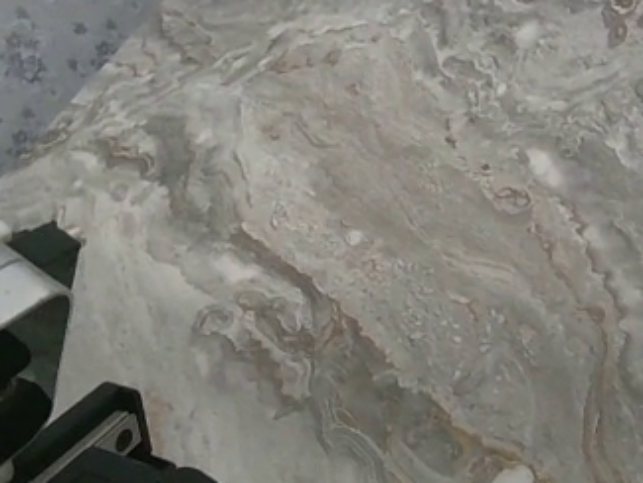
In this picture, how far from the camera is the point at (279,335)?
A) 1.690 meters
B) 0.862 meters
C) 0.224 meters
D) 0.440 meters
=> D) 0.440 meters
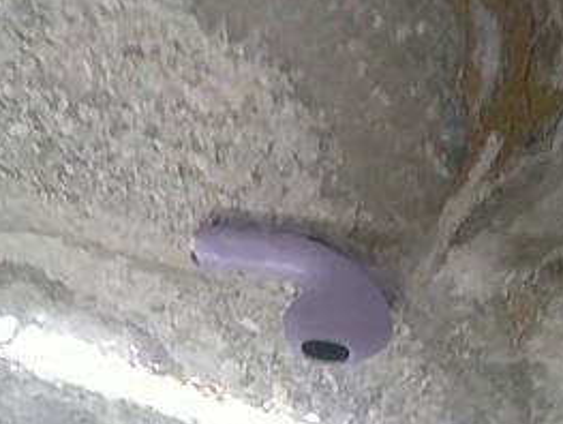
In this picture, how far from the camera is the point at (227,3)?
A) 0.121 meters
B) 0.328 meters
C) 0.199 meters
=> A) 0.121 meters
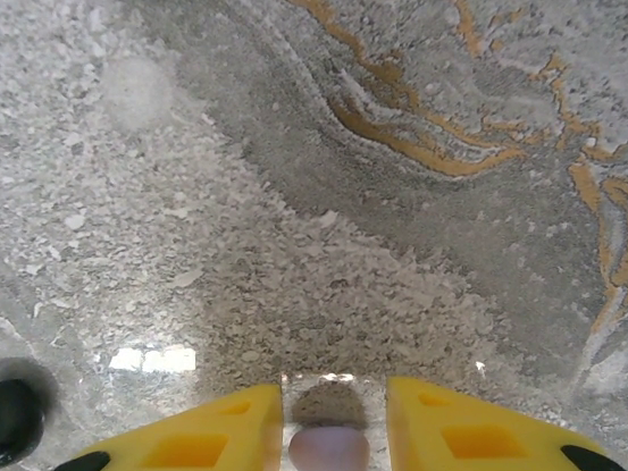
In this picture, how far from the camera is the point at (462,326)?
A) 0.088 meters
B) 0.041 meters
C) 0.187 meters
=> A) 0.088 meters
